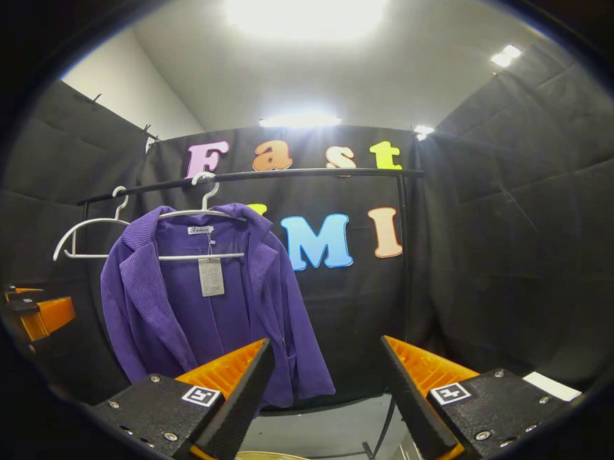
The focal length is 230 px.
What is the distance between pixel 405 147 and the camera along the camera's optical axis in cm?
129.7

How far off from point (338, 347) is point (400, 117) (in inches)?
131.16

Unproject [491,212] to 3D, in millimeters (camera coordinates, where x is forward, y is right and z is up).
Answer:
(659, 730, 87)

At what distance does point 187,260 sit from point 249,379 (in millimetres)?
371

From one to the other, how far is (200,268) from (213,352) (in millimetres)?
217

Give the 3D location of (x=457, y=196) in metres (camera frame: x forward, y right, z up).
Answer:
(0.871, 0.705, 0.187)

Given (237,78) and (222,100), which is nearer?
(237,78)

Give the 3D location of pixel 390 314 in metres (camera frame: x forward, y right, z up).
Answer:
(1.082, 0.454, -0.528)

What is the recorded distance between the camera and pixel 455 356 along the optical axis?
29.23 inches

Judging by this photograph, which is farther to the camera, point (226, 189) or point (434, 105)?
point (434, 105)

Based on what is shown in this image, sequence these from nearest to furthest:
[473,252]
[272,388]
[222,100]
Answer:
[272,388], [473,252], [222,100]

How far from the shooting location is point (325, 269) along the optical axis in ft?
3.630

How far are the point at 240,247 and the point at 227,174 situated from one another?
18.0cm

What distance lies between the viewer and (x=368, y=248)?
3.743 ft

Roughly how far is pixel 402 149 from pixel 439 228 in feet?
2.218

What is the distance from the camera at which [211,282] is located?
422mm

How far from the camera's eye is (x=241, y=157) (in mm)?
1239

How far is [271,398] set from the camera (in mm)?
439

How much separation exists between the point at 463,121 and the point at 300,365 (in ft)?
4.200

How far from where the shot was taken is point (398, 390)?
3.20 inches

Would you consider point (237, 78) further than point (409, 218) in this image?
Yes

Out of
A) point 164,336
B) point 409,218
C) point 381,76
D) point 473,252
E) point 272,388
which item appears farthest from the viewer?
point 381,76

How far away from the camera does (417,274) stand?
1098 mm
